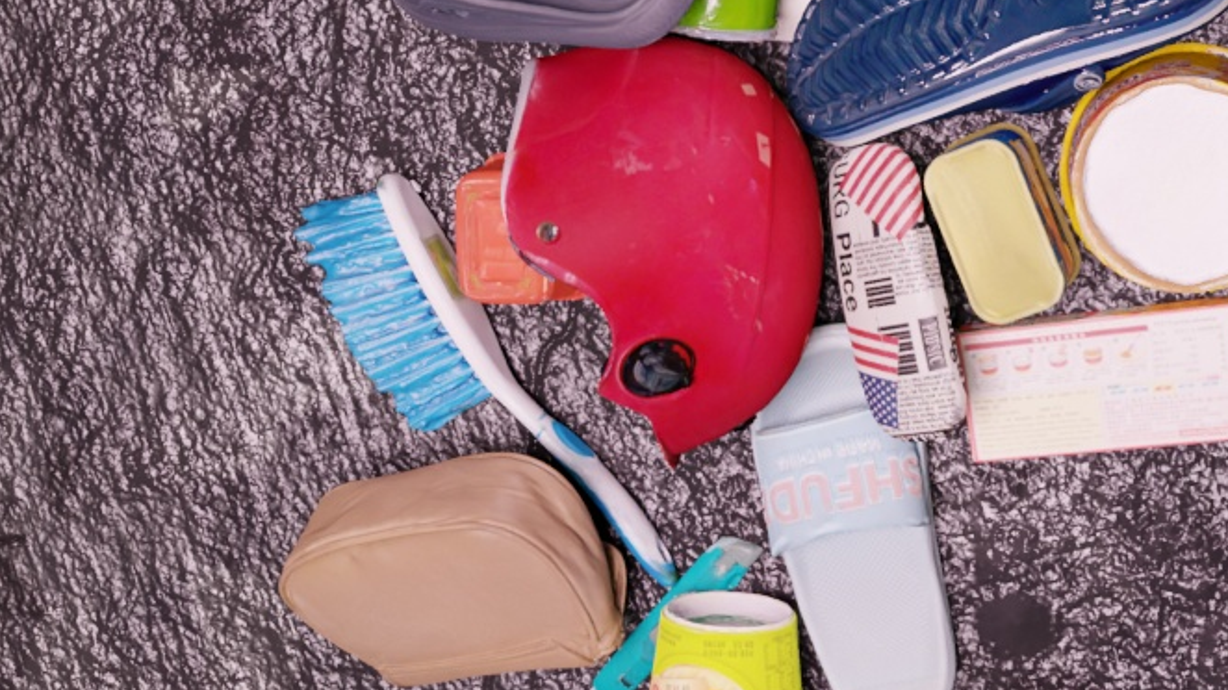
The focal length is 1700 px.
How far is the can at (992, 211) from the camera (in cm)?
93.2
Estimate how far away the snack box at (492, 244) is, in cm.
101.6
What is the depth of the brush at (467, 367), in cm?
105.5
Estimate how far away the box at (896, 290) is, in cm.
92.9
